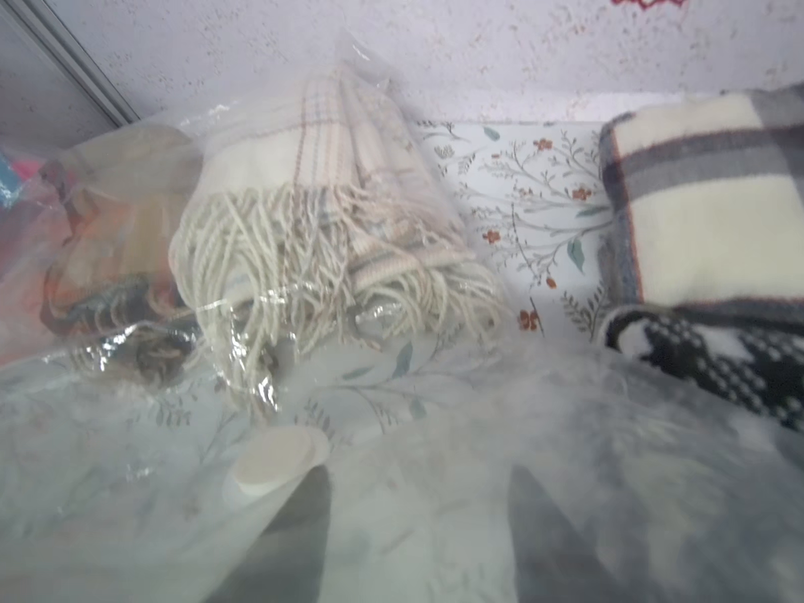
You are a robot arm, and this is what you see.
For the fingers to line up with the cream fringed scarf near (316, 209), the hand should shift 7.9 centimetres to the left.
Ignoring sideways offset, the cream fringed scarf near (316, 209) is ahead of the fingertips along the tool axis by 19.0 centimetres.
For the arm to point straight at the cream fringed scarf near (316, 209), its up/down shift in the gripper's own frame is 2.9 centimetres up.
